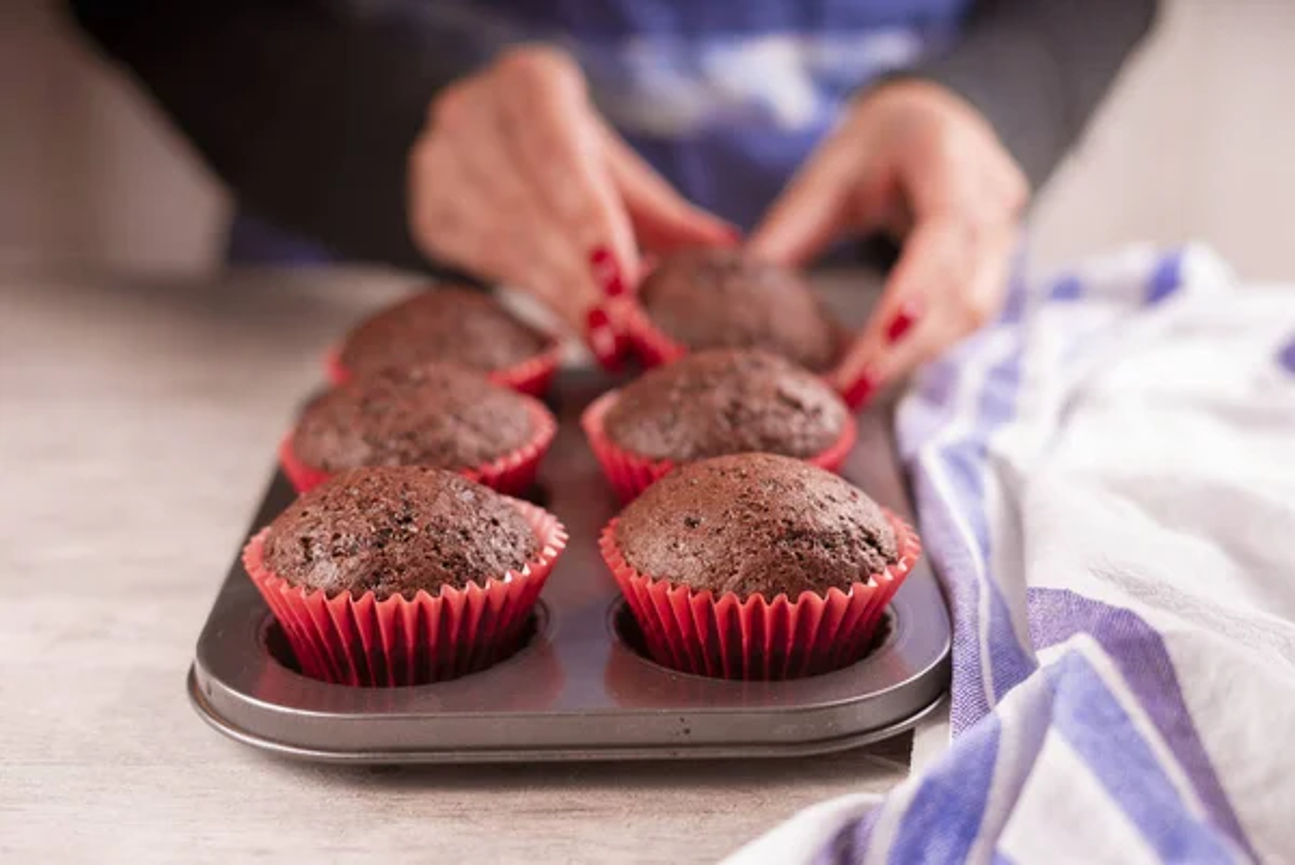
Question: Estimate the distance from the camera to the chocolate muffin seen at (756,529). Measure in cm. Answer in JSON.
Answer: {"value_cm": 57.0}

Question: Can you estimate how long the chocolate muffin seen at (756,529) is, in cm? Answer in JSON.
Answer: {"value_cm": 6.8}

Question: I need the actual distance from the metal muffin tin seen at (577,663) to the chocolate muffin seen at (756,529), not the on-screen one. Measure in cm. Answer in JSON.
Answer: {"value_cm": 5.4}

